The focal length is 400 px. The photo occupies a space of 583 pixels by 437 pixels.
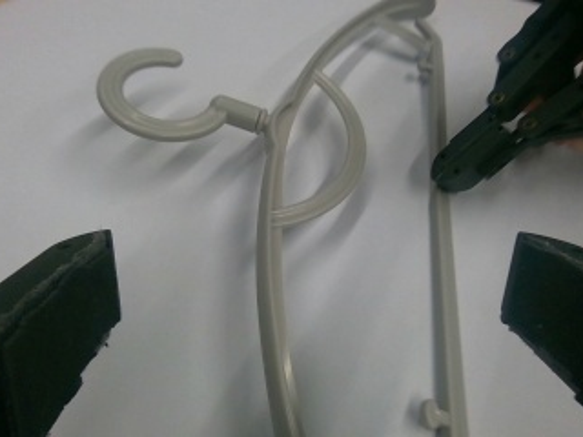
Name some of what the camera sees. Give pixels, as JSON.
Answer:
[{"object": "hanger", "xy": [276, 274]}]

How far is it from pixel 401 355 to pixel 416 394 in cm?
1.5

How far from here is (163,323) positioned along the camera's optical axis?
16.4 centimetres

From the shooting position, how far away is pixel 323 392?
0.154 metres

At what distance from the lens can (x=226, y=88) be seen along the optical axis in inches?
10.42

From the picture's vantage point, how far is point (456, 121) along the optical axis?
0.265 meters

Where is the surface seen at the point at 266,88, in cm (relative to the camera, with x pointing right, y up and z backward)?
(-1.7, 8.9, -26.8)

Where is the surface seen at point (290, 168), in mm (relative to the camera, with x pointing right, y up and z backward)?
(-1, 28, -225)

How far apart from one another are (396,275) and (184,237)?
103mm

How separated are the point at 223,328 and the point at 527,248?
0.118m

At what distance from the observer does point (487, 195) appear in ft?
0.746

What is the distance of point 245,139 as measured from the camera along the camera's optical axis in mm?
236

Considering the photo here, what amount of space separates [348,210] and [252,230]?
53 millimetres

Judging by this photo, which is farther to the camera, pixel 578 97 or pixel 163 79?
pixel 163 79

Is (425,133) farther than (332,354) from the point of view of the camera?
Yes

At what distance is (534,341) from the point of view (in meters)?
0.086

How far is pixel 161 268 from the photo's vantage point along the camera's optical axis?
0.588 feet

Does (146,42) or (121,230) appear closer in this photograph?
(121,230)
